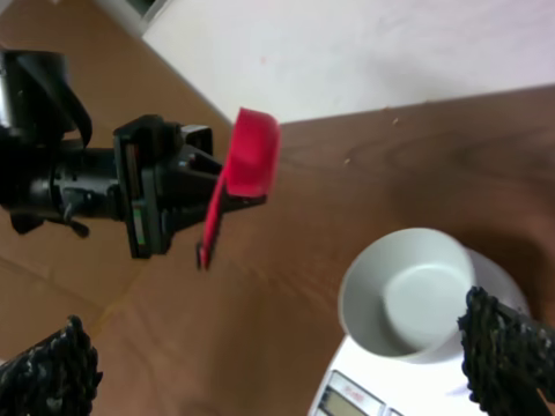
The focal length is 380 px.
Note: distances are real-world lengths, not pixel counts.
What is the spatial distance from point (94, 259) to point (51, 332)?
0.201 meters

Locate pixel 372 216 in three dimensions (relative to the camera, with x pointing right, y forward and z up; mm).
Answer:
(129, 513, -12)

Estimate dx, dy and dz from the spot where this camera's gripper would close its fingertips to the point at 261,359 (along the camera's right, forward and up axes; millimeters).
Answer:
(-17, 400, -166)

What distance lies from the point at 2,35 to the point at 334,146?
0.743 m

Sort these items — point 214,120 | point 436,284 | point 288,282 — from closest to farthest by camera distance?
point 436,284, point 288,282, point 214,120

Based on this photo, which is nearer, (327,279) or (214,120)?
(327,279)

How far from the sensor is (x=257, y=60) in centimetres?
72.5

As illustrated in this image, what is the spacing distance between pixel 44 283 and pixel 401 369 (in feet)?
2.806

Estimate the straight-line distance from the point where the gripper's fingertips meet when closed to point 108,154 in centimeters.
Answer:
22.6

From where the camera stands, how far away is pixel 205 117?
3.341ft

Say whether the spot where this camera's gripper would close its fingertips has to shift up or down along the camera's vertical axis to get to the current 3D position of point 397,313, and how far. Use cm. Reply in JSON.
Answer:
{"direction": "down", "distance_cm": 6.5}

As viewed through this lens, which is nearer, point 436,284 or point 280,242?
point 436,284

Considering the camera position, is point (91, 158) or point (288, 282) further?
point (288, 282)

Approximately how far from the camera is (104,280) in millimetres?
937

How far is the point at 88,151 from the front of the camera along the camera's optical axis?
274 millimetres

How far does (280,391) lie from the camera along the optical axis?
0.448 metres

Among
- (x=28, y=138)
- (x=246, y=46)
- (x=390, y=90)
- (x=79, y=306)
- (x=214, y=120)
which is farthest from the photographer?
(x=214, y=120)

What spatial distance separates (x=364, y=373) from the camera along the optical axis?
0.364 meters

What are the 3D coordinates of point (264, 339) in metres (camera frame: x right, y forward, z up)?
(-0.019, 0.517, -0.180)

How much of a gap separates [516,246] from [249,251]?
0.418 metres

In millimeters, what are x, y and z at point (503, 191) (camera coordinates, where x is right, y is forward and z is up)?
(239, 403, 18)

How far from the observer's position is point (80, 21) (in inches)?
33.09

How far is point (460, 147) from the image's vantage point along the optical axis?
18.90 inches

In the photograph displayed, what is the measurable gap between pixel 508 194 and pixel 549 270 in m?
0.097

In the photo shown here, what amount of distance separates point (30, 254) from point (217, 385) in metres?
0.607

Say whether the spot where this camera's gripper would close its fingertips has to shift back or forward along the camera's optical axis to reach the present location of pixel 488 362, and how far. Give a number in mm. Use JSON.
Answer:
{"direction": "back", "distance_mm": 18}

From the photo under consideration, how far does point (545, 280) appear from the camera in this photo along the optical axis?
32.8 cm
